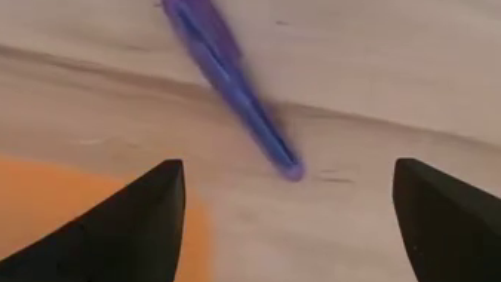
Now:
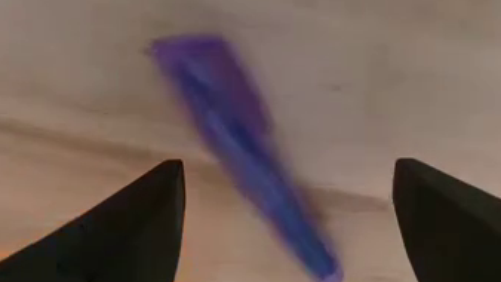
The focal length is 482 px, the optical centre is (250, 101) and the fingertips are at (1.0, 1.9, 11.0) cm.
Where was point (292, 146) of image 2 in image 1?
[260, 67]
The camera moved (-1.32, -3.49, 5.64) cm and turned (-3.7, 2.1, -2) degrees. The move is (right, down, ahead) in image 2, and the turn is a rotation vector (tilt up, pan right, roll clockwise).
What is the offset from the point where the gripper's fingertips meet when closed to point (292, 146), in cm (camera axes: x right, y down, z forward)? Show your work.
In image 1: (260, 67)
Lens distortion: small
Corrected for the turn = (260, 67) rotated by (3.7, -2.1, 2) degrees = (244, 36)
Disparity in y = 36 - 146 = -110 px
Pixels from centre = 36 - 101 = -65 px
Depth = (focal length * move down - pixels from centre * move ahead) / disparity = (482 * (-3.49) - (-65) * 5.64) / (-110) = (-1682.18 - (-366.6)) / (-110) = -1315.58 / (-110) = 12.0 cm
Right of the camera = (x - centre x) * depth / focal length = (292 - 250) * 12.0 / 482 = 1.0 cm
Down from the camera = (y - centre y) * depth / focal length = (146 - 101) * 12.0 / 482 = 1.1 cm
Offset = (right, down, depth) - fingertips = (1.0, 1.1, 12.0) - (1.0, 1.9, 11.0) = (0.0, -0.8, 1.0) cm
Would the fingertips close on that exact spot? maybe
